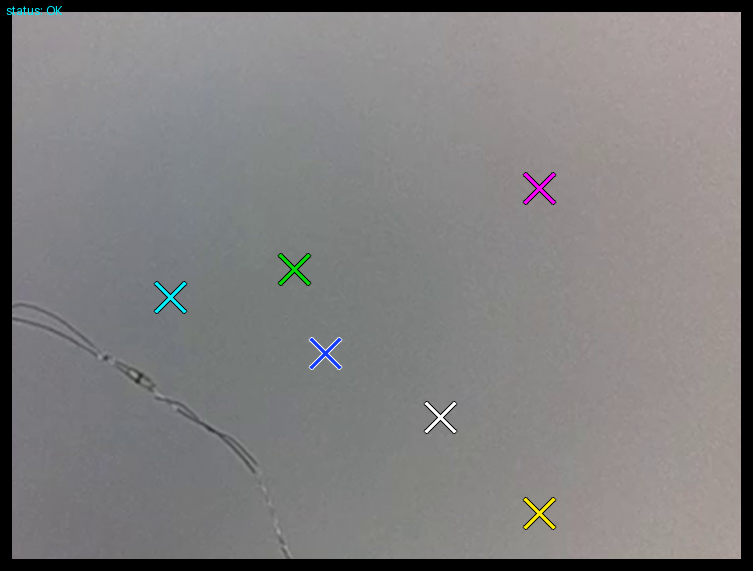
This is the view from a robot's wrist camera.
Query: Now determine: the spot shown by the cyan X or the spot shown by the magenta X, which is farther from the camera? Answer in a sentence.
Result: The spot shown by the magenta X is the more distant one.
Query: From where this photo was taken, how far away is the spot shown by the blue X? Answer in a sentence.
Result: I'd estimate 280 millimetres.
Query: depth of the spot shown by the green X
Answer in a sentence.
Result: It's about 273 millimetres away.
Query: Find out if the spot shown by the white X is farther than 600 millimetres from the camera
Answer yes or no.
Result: no
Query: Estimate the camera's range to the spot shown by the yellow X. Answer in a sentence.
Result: That's 325 millimetres.
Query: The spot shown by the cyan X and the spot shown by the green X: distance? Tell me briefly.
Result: Roughly 53 millimetres in a straight line.
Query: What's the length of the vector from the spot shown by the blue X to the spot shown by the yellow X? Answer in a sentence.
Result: It's about 146 millimetres.
